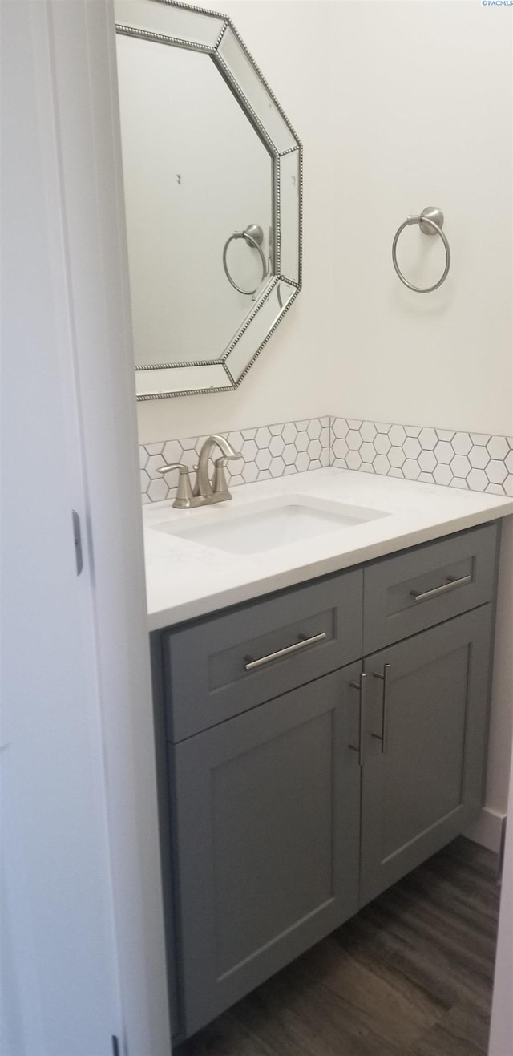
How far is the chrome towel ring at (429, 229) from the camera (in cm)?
186.5
